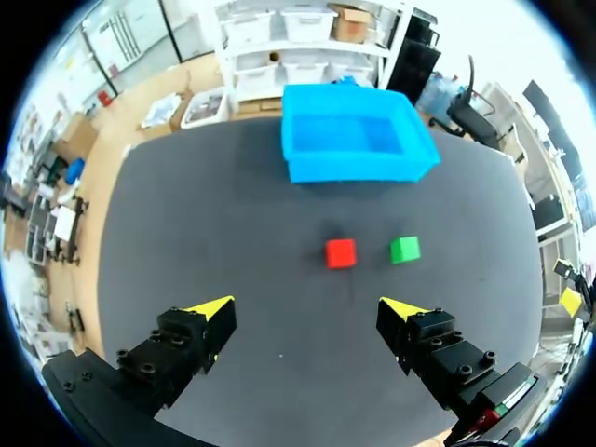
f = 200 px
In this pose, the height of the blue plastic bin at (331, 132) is 6.9 cm.
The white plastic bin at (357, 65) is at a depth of 104.1 cm.
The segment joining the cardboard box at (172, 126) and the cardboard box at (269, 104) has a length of 74.7 cm.
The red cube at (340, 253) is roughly 3.6 cm across.
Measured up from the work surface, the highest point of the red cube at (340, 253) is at 2.8 cm.
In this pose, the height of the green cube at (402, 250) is 2.9 cm.
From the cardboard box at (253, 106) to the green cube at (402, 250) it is 154.4 cm.
